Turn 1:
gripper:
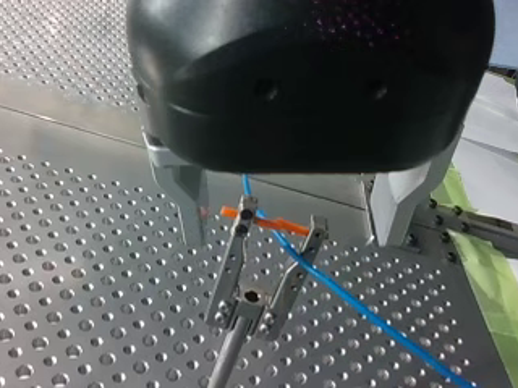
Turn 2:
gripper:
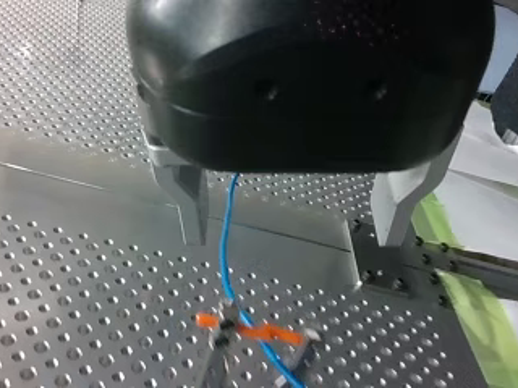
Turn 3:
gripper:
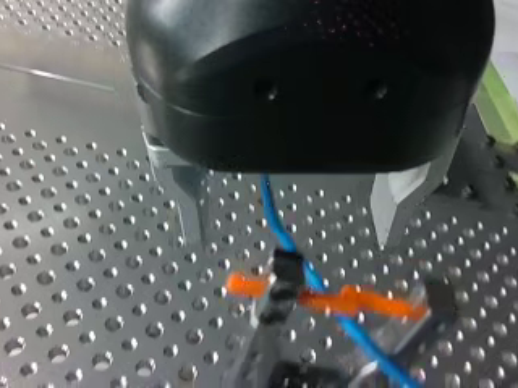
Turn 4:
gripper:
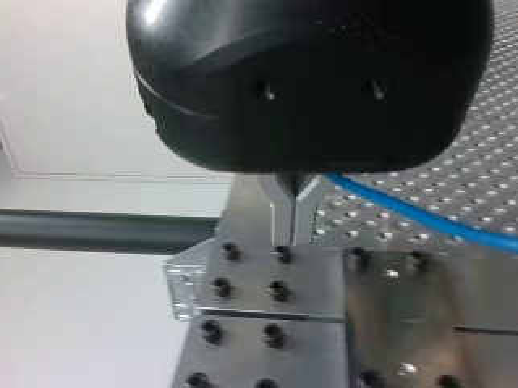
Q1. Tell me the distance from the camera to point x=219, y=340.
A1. 0.230 metres

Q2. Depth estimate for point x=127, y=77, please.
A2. 1.457 metres

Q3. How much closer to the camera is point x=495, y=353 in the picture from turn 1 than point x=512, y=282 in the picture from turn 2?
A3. 0.134 metres

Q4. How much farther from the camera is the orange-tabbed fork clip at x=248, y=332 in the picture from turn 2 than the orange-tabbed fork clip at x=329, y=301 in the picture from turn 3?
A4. 0.273 metres

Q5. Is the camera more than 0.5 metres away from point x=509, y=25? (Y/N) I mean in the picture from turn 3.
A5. Y

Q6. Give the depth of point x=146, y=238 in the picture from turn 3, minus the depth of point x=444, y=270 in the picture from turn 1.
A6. -0.165 metres

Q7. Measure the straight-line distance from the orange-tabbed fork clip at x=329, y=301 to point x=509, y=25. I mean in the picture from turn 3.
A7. 0.769 metres

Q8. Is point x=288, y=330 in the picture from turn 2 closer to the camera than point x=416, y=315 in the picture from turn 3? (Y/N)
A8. N

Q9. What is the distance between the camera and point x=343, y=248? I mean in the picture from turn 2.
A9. 0.480 metres

